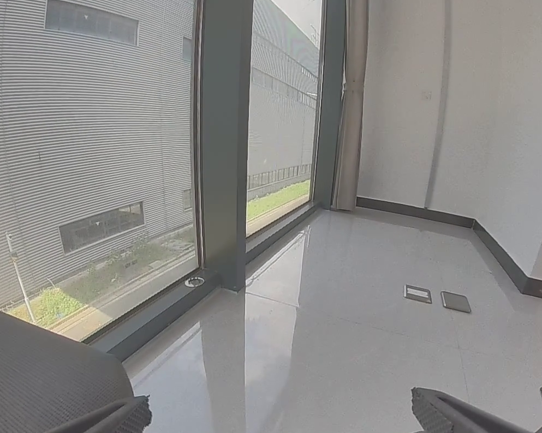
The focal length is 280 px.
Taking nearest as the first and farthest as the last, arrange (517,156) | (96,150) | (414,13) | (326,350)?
(96,150) < (326,350) < (517,156) < (414,13)

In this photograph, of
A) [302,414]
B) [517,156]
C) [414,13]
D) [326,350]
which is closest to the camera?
[302,414]

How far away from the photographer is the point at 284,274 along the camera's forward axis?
119.1 cm

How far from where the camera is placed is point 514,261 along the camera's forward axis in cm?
123.6

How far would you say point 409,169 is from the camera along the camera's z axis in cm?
223.8

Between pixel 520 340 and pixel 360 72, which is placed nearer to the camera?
pixel 520 340

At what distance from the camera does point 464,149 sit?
2008mm

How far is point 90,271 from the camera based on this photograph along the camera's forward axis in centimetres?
63.4

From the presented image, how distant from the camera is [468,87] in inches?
73.99

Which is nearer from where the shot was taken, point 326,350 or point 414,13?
point 326,350

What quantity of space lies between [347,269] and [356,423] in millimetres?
798

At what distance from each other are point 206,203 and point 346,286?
0.643 metres

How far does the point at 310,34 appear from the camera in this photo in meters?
1.785

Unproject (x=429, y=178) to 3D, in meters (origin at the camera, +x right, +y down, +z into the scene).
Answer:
(1.318, -0.349, 2.189)

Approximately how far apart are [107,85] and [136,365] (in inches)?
28.11

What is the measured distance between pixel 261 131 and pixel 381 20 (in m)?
1.673

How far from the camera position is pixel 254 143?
1313mm

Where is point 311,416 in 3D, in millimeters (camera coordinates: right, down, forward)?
(92, 438, 523)

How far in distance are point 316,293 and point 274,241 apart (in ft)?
1.657

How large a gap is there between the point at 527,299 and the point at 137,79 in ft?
5.811

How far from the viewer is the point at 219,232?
98.3 centimetres

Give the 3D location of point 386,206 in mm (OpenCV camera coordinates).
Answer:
(999, -103, 2375)

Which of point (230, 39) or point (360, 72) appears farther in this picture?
point (360, 72)
